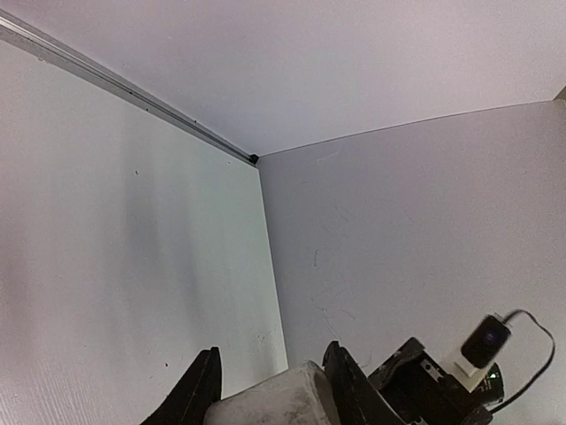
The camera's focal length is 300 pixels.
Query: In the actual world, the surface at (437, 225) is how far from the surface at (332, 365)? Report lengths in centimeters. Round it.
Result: ~73 cm.
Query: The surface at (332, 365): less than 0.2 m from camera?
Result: Yes.
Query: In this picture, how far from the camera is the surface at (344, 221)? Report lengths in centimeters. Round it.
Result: ~77 cm.
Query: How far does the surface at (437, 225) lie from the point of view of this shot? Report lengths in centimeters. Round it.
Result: ~69 cm.
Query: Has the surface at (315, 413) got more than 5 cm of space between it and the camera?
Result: Yes.
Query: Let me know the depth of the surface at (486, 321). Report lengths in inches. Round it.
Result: ~9 in.
